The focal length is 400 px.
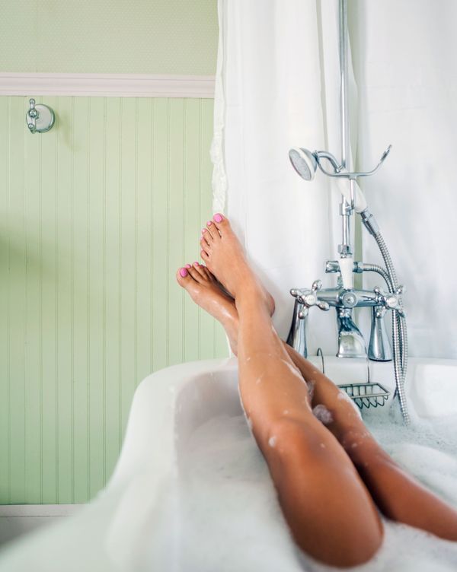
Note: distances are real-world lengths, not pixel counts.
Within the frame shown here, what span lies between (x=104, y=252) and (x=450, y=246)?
3.57 feet

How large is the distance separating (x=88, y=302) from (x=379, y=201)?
995 mm

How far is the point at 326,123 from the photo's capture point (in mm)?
1148

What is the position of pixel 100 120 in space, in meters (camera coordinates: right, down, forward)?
(-0.43, -0.56, 1.36)

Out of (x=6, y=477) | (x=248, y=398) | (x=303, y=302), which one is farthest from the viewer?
(x=6, y=477)

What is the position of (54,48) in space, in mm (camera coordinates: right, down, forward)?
(-589, -805, 1354)

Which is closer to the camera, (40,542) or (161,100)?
(40,542)

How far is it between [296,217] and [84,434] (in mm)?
998

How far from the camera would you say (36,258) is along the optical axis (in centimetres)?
136

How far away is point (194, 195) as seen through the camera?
139 centimetres

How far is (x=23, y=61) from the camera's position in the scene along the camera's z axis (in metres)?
1.34

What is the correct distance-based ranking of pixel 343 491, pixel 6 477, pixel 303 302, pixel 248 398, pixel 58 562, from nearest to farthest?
pixel 58 562
pixel 343 491
pixel 248 398
pixel 303 302
pixel 6 477

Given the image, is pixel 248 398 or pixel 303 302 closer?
pixel 248 398

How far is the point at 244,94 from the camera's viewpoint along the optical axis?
113 centimetres

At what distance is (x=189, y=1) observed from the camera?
4.51 feet

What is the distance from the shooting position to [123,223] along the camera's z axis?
1374 mm

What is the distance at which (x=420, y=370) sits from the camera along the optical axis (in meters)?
1.01

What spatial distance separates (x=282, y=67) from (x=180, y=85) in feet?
1.30

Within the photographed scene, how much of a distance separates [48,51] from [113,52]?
0.71 ft

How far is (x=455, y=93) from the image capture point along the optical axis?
1154 millimetres

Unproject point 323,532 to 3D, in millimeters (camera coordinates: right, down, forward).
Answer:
(107, 278, 449)

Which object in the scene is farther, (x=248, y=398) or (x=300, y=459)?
(x=248, y=398)

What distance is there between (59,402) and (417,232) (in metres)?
1.27
